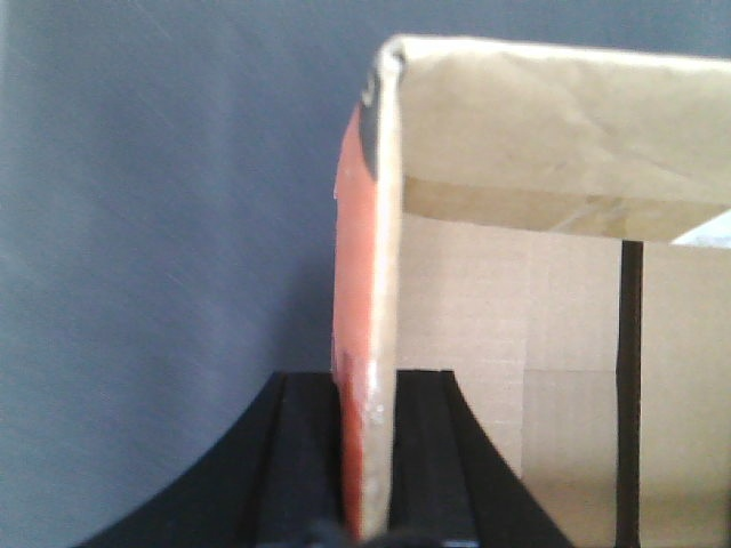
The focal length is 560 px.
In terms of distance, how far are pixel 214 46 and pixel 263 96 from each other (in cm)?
3.8

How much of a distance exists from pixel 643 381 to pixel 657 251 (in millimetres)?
65

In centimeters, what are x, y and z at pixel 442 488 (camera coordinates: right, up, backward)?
(1.2, -3.1, -7.4)

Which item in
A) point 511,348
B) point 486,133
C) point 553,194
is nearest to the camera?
point 486,133

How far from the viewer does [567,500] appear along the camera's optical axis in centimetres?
27.7

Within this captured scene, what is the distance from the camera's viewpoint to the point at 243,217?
11.96 inches

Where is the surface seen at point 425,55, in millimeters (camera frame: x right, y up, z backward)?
(12, 31, -90)

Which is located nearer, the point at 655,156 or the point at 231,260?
the point at 655,156

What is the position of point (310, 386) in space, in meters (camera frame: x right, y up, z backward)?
(-0.008, -0.025, -0.101)

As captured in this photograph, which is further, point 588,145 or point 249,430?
point 588,145

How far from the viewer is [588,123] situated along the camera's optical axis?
0.116m

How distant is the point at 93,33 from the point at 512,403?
289mm

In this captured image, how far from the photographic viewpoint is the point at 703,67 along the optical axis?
95 millimetres

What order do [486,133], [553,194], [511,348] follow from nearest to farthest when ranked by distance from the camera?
[486,133] < [553,194] < [511,348]

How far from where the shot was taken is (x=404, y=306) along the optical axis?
0.834 feet

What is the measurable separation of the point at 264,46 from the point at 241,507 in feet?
0.926

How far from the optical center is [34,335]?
291 millimetres

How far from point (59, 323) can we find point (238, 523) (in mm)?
266

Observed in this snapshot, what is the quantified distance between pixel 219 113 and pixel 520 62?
0.239 m

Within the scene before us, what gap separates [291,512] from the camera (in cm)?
7.4

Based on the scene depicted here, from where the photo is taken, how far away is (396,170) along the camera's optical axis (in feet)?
0.277

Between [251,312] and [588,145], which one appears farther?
[251,312]

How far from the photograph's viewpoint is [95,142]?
301 millimetres
